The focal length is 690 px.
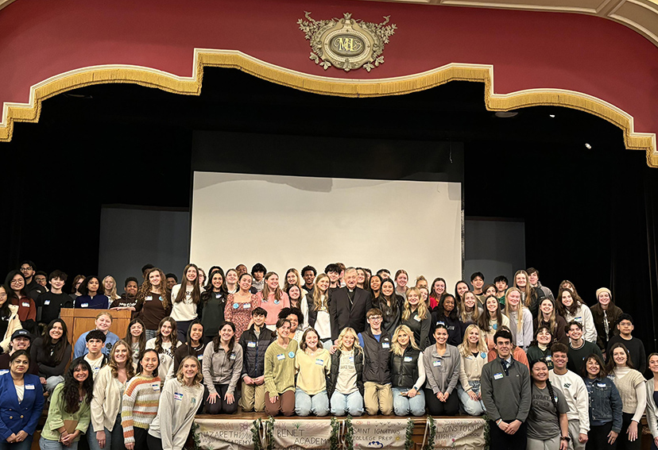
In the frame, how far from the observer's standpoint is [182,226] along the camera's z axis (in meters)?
11.5

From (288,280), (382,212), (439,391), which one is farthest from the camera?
(382,212)

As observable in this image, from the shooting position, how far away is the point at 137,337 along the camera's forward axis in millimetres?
6124

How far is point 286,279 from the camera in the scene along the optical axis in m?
7.57

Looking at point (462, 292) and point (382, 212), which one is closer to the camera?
point (462, 292)

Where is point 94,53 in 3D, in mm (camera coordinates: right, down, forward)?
(-2292, -1683, 6819)

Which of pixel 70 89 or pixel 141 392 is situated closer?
pixel 141 392

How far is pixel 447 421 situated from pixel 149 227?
22.6 ft

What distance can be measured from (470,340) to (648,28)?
12.8 ft

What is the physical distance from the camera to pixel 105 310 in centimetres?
661

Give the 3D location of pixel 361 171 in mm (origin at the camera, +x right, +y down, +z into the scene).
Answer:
(467, -784, 10002)

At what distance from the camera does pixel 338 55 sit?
702cm

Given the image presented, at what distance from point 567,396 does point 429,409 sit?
48.4 inches

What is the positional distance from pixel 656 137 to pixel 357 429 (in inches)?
172

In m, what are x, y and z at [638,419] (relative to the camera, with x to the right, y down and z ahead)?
(2.62, 1.65, 5.81)

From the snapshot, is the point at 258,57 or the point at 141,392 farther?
the point at 258,57

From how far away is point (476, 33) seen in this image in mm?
7209

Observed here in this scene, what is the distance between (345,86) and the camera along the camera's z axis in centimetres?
701

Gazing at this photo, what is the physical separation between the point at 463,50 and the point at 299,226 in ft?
12.1

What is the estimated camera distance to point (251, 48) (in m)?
6.98

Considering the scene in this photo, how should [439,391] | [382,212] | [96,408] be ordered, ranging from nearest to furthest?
[96,408], [439,391], [382,212]

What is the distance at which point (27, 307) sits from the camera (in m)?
6.69

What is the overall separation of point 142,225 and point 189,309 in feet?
15.7
